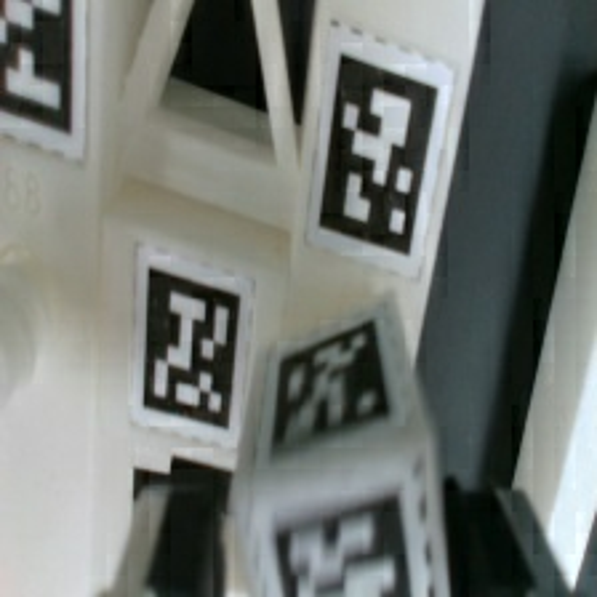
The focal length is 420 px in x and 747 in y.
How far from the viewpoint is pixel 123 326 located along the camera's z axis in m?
0.094

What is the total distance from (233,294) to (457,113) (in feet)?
0.170

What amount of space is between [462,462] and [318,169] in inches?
6.64

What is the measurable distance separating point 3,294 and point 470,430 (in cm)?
20.1

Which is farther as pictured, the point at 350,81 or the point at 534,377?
the point at 534,377

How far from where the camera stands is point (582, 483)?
19.0 cm

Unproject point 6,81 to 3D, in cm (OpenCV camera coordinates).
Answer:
(-5.8, -2.3, 8.2)

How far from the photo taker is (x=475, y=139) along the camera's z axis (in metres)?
0.184

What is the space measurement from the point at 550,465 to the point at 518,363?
0.097 feet

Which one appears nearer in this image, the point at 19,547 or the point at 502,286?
the point at 19,547

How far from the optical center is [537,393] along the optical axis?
212 mm

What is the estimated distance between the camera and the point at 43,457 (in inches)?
3.48

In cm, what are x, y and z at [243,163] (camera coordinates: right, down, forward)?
(-1.3, -1.6, 9.5)

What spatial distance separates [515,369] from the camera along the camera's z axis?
0.210 meters

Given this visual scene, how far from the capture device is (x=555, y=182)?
190 millimetres

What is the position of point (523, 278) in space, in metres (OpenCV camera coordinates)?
(0.104, -0.004, 0.200)

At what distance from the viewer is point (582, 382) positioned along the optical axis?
0.181 m

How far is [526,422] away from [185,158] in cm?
19.6

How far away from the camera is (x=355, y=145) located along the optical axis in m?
0.087

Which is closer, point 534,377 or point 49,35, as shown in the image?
point 49,35
